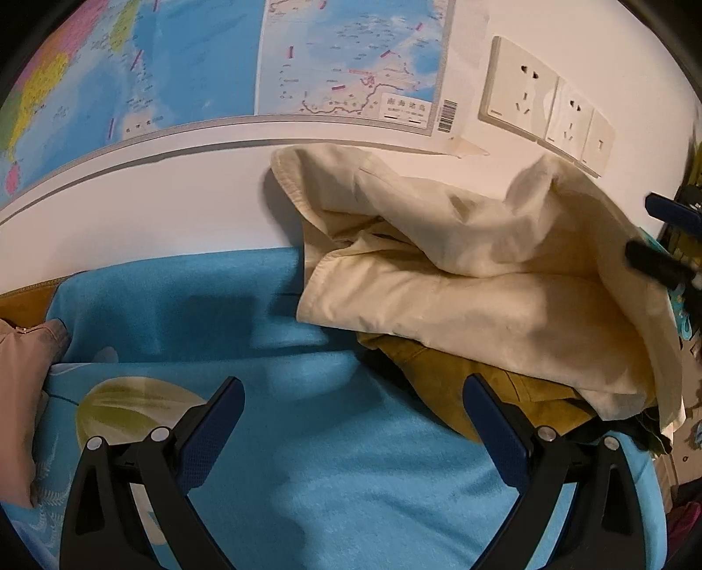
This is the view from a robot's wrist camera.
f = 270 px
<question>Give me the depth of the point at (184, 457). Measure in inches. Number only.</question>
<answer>2.4</answer>
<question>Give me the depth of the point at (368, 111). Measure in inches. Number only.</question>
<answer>7.4</answer>
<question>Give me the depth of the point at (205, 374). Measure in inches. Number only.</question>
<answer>7.7</answer>
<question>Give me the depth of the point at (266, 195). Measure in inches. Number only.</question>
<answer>8.8</answer>
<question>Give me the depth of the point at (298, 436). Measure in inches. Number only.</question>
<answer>7.0</answer>
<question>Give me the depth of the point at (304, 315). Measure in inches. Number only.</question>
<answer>7.0</answer>
